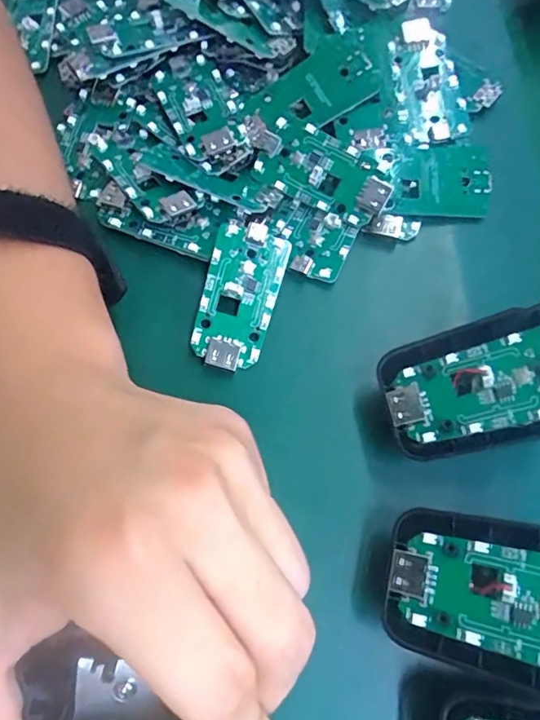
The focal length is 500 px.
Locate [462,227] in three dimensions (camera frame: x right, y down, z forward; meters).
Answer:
(0.089, -0.062, 0.232)

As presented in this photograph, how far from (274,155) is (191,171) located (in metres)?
0.039

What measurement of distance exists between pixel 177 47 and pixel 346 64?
0.083 meters

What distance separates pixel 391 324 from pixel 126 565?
0.154m

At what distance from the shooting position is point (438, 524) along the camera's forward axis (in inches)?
6.42

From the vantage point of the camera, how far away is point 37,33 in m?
0.272

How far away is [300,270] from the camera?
0.219 meters

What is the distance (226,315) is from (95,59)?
0.475 ft

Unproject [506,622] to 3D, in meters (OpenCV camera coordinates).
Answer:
(0.071, 0.079, 0.147)

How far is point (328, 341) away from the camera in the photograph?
0.214 meters

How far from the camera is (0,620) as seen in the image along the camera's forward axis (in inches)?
4.89

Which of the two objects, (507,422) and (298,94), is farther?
(298,94)

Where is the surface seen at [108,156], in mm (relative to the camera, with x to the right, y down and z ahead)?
(-76, -96, 236)

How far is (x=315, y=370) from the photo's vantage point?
20.9cm

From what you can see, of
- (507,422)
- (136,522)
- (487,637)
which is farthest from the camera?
(507,422)

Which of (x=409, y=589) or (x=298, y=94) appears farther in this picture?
(x=298, y=94)

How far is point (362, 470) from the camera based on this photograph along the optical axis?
0.194 meters

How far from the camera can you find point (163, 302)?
0.216 metres

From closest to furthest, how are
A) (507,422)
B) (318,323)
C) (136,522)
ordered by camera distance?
(136,522)
(507,422)
(318,323)

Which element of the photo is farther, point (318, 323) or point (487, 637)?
point (318, 323)

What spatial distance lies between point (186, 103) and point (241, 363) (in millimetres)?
127

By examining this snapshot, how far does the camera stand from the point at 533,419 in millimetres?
167
